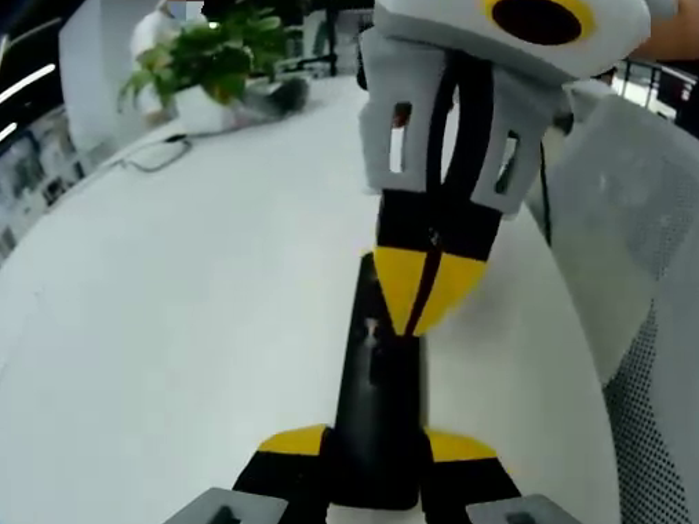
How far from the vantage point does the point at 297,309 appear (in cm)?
17.9

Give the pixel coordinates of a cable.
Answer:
[149,170]

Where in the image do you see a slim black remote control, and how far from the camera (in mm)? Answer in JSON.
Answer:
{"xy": [383, 390], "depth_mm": 125}

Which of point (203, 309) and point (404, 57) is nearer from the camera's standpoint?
point (404, 57)

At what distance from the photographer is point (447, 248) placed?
11.4 centimetres

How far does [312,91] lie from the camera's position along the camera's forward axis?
0.904 meters

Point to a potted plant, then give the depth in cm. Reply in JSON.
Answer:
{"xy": [206, 59], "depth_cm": 41.5}

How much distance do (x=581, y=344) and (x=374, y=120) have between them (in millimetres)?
174

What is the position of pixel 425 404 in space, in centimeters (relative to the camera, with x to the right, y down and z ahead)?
(3.6, 6.9, 12.7)

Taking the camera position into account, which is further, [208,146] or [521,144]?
[208,146]

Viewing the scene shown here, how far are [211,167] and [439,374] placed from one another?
42.1 centimetres

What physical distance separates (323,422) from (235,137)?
0.560m

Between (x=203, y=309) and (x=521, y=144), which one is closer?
(x=521, y=144)

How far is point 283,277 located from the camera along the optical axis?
7.94 inches

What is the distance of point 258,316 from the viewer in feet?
0.581

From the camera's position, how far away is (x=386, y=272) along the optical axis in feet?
0.393

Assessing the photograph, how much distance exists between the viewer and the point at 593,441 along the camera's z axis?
0.089 meters

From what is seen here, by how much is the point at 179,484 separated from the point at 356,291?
0.153 meters

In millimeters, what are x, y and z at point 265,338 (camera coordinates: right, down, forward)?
(-50, 44, 164)

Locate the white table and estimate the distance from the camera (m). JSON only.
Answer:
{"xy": [159, 341], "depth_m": 0.166}

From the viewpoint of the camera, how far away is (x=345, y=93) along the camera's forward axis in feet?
2.675
